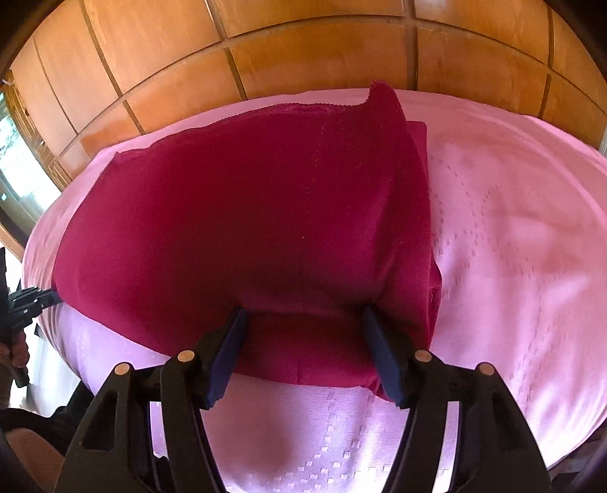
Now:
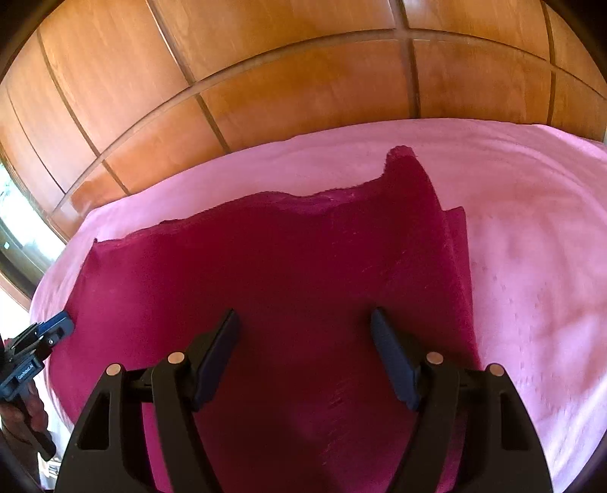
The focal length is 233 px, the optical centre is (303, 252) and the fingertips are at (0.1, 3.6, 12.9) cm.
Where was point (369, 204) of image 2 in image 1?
[355, 117]
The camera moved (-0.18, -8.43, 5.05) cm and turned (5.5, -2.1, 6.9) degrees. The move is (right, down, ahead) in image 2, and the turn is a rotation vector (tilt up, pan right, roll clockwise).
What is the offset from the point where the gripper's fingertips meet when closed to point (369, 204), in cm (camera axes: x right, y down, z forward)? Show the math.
Match in image 1: (355, 117)
Lens distortion: too large to triangulate
Estimated depth ≈ 15.4 cm
Right of the camera ≈ 4.5 cm
Down from the camera ≈ -3.3 cm
Offset = (right, down, depth) - fingertips = (4.5, -3.3, 15.4) - (0.1, 3.6, 12.9) = (4.4, -6.9, 2.5) cm
Would the fingertips close on that exact spot? no
